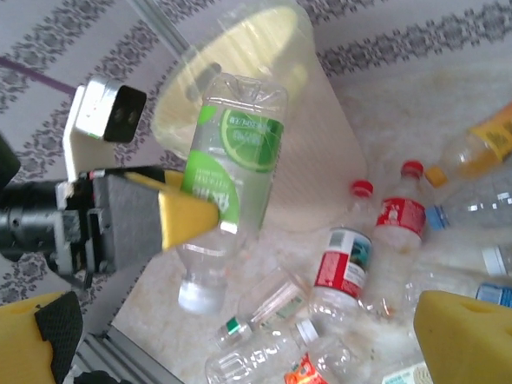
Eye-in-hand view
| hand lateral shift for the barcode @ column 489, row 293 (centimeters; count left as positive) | -24.8 |
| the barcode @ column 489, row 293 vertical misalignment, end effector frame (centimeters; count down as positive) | 18.0 |
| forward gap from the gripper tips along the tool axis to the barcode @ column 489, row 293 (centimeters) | 18.8 |
